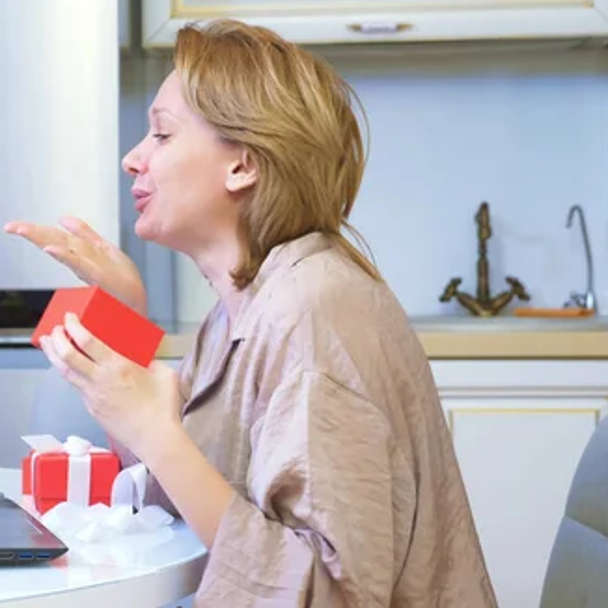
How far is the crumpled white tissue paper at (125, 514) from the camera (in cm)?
149.6
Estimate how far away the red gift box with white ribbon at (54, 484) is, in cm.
165.0
